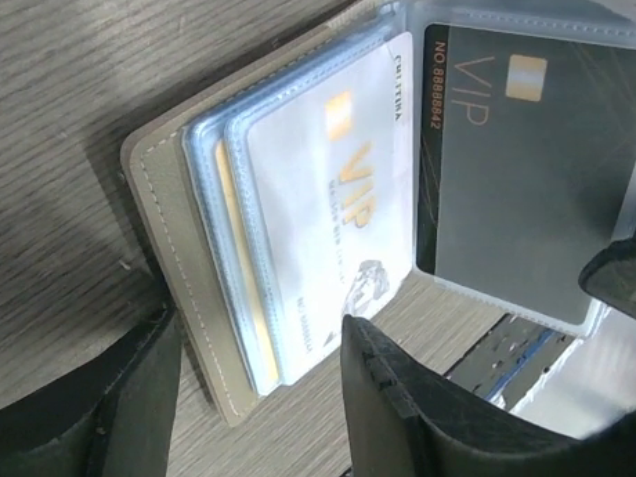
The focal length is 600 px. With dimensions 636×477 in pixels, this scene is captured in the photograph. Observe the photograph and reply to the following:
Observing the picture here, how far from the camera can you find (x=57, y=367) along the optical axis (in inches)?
5.23

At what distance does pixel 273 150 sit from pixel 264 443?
123mm

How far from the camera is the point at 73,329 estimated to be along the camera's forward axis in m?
0.132

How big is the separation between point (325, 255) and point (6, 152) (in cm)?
8.6

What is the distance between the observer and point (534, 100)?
0.148 meters

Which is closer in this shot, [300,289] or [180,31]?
[180,31]

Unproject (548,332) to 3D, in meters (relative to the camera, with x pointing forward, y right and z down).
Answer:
(0.385, 0.143, 0.059)

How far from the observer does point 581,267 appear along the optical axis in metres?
0.168

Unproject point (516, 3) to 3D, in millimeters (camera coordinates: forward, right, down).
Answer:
(145, 46, -55)

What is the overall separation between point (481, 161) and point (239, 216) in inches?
2.75

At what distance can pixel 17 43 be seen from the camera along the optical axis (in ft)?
0.319

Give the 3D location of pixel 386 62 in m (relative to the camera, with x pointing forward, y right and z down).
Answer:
(0.149, 0.016, -0.043)

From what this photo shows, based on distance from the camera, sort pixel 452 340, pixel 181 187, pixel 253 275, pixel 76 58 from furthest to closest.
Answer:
pixel 452 340 > pixel 253 275 > pixel 181 187 > pixel 76 58

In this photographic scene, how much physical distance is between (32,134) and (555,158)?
0.122m

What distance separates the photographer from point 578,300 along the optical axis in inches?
6.88

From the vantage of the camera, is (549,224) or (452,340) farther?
(452,340)

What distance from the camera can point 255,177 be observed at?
133mm

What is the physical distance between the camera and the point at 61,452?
0.061 metres

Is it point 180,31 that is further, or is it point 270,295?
point 270,295

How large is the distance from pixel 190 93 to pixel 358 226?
0.064 m

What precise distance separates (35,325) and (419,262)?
12.2 centimetres

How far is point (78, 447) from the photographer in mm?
67

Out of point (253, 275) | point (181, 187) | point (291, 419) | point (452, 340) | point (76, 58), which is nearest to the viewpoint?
point (76, 58)
